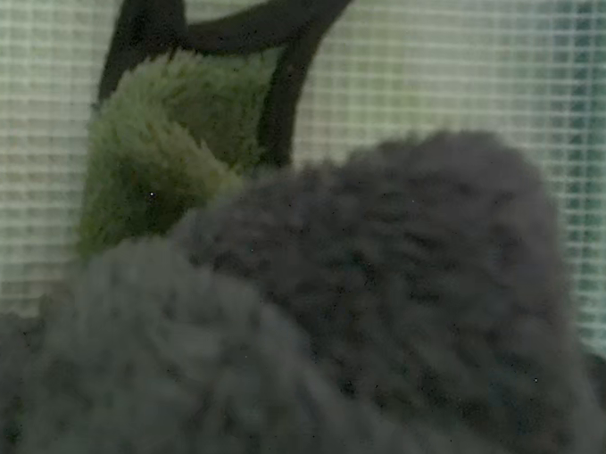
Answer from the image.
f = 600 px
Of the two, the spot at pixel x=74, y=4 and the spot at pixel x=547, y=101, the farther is the spot at pixel x=547, y=101.
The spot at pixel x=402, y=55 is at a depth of 0.13 m.
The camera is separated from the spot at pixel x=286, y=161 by 0.12 m.
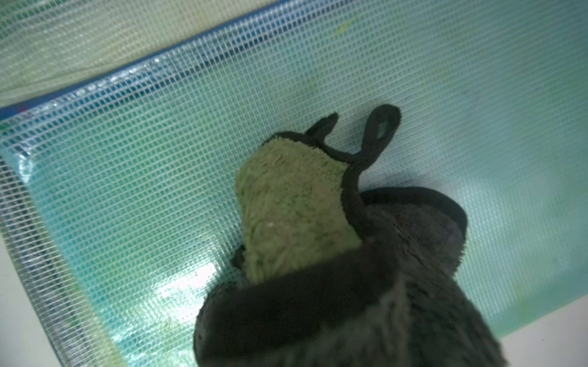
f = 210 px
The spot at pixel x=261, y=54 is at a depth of 0.12 m.
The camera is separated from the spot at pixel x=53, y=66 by 0.11 m.
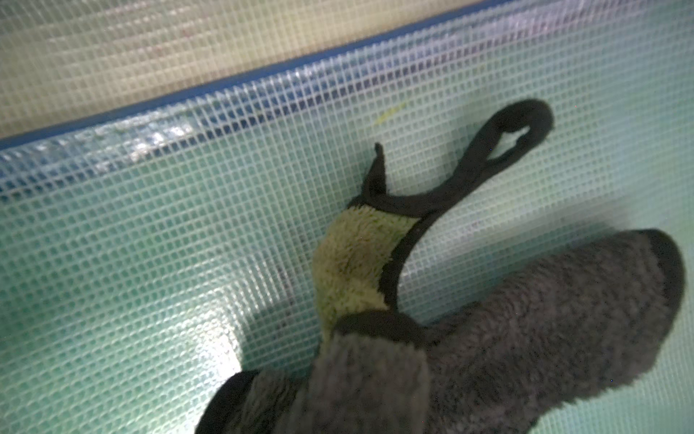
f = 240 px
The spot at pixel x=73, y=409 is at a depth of 0.10 m.
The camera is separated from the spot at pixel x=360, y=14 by 0.10 m.
